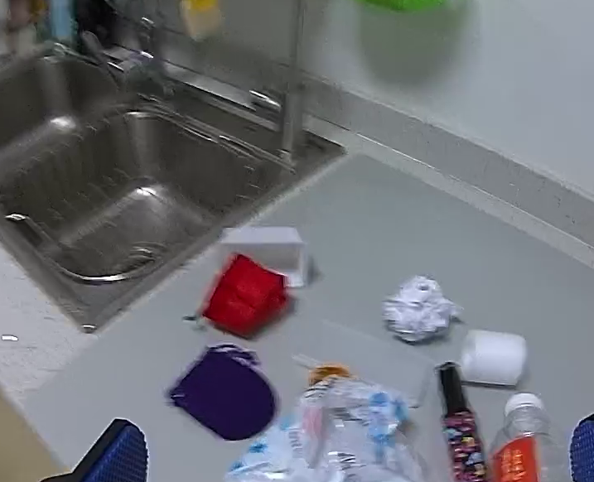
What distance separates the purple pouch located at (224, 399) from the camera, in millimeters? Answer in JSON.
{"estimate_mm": 374}
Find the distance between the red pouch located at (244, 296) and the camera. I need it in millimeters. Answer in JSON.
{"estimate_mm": 410}
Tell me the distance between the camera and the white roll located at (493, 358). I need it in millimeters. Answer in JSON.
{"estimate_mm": 375}
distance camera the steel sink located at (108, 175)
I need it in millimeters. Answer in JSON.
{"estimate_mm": 763}
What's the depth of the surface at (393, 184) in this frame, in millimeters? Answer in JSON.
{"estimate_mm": 612}
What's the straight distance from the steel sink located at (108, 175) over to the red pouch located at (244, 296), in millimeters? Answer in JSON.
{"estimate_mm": 461}
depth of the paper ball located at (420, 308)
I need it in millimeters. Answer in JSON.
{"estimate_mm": 407}
